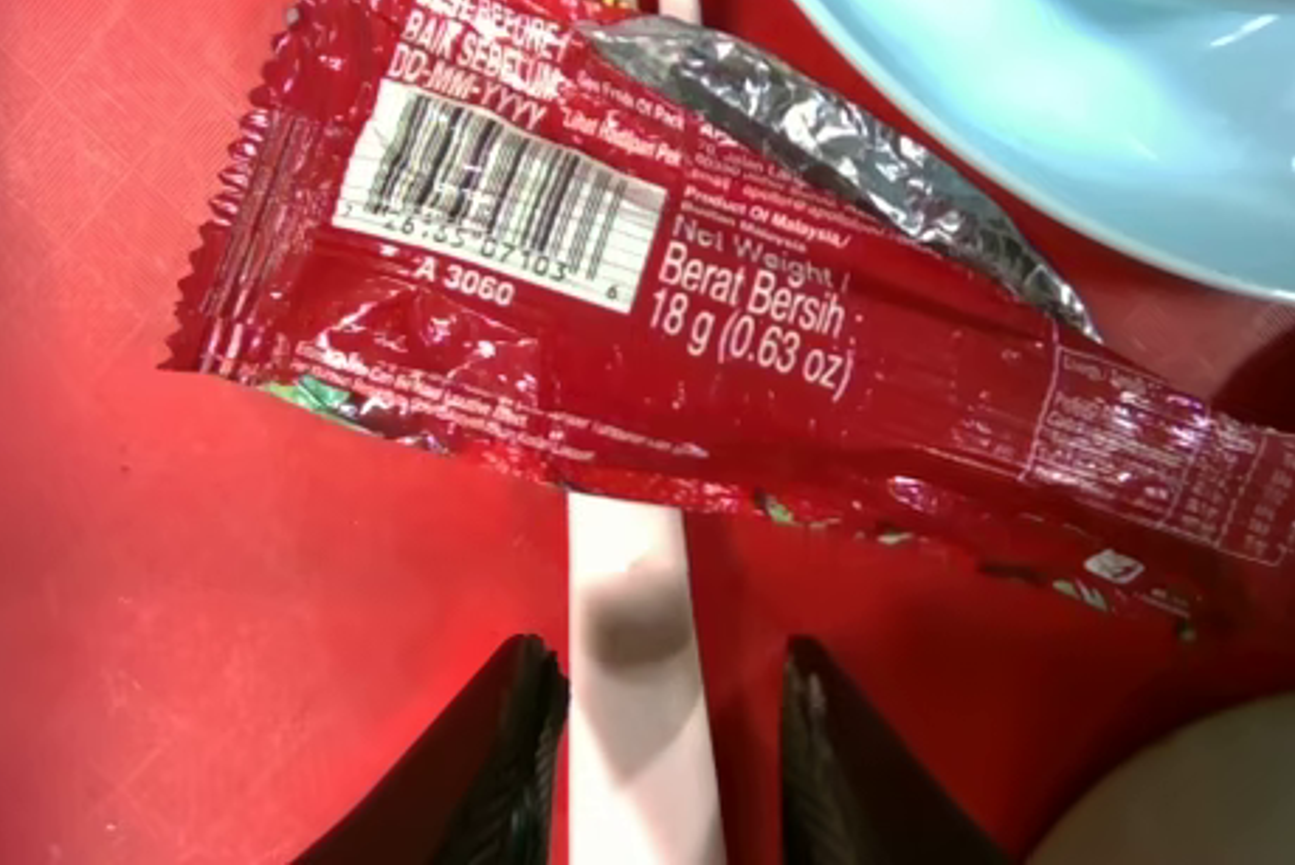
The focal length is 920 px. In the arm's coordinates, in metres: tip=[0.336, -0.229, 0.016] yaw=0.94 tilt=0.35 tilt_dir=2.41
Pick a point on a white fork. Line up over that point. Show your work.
White fork: pixel (615, 590)
Where the gripper would land: (658, 624)
Gap right in the image ≈ -0.006 m
Gap up in the image ≈ 0.004 m
Image right, in the arm's axes = (cos(yaw), sin(yaw)) = (cos(0.94), sin(0.94)) = (0.590, 0.808)
Image up, in the arm's axes = (-sin(yaw), cos(yaw)) = (-0.808, 0.590)
Move = gap right · image right + gap up · image up = -0.006 · (0.590, 0.808) + 0.004 · (-0.808, 0.590) = (-0.007, -0.002) m
Target = tip + move = (0.336, -0.229) + (-0.007, -0.002) = (0.329, -0.231) m
Distance to move = √((-0.007)² + (-0.002)²) = 0.007 m
Already lined up (within 0.02 m)? 0.007 < 0.02, so yes
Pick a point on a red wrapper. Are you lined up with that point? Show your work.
Red wrapper: pixel (727, 331)
Where the gripper would land: (658, 624)
Gap right in the image ≈ 0.006 m
Gap up in the image ≈ 0.037 m
Image right, in the arm's axes = (cos(yaw), sin(yaw)) = (cos(0.94), sin(0.94)) = (0.590, 0.808)
Image up, in the arm's axes = (-sin(yaw), cos(yaw)) = (-0.808, 0.590)
Move = gap right · image right + gap up · image up = 0.006 · (0.590, 0.808) + 0.037 · (-0.808, 0.590) = (-0.026, 0.027) m
Target = tip + move = (0.336, -0.229) + (-0.026, 0.027) = (0.310, -0.202) m
Distance to move = √((-0.026)² + 0.027²) = 0.037 m
Lined up (within 0.02 m)? 0.037 ≥ 0.02, so no
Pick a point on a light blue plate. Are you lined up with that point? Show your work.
Light blue plate: pixel (1119, 162)
Where the gripper would land: (658, 624)
Gap right in the image ≈ 0.052 m
Gap up in the image ≈ 0.056 m
Image right, in the arm's axes = (cos(yaw), sin(yaw)) = (cos(0.94), sin(0.94)) = (0.590, 0.808)
Image up, in the arm's axes = (-sin(yaw), cos(yaw)) = (-0.808, 0.590)
Move = gap right · image right + gap up · image up = 0.052 · (0.590, 0.808) + 0.056 · (-0.808, 0.590) = (-0.015, 0.075) m
Target = tip + move = (0.336, -0.229) + (-0.015, 0.075) = (0.321, -0.154) m
Distance to move = √((-0.015)² + 0.075²) = 0.076 m
Lined up (within 0.02 m)? 0.076 ≥ 0.02, so no
